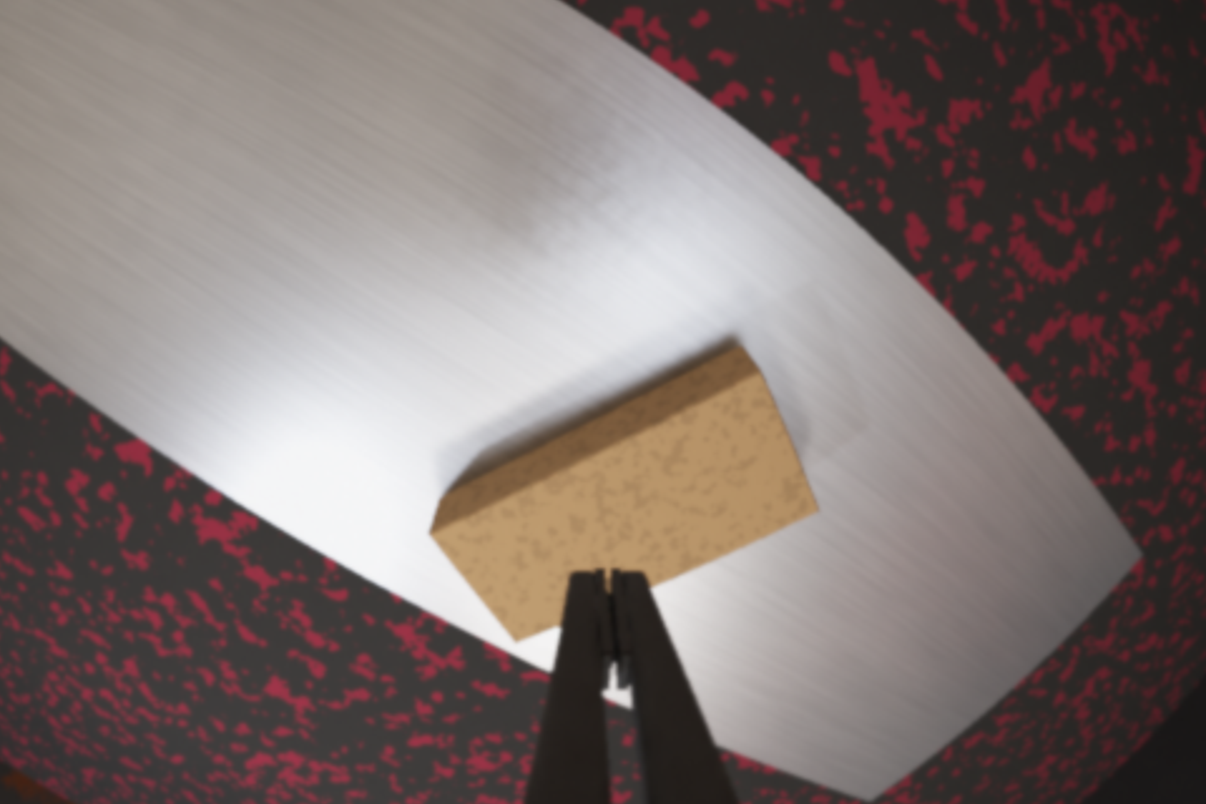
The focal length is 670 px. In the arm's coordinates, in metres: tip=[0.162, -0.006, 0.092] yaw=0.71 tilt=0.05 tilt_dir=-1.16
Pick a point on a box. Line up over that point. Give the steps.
Box: pixel (629, 496)
Going straight down, the gripper lands at: (586, 342)
Gap right in the image ≈ 0.015 m
Gap up in the image ≈ -0.045 m
Image right, in the arm's axes = (cos(yaw), sin(yaw)) = (cos(0.71), sin(0.71)) = (0.758, 0.652)
Image up, in the arm's axes = (-sin(yaw), cos(yaw)) = (-0.652, 0.758)
Move = gap right × image right + gap up × image up = 0.015 × (0.758, 0.652) + (-0.045) × (-0.652, 0.758) = (0.041, -0.024) m
Goal = tip + move = (0.162, -0.006) + (0.041, -0.024) = (0.203, -0.030) m
Distance to move = √(0.041² + (-0.024)²) = 0.048 m
Lined up already (within 0.02 m)? 0.048 ≥ 0.02, so no
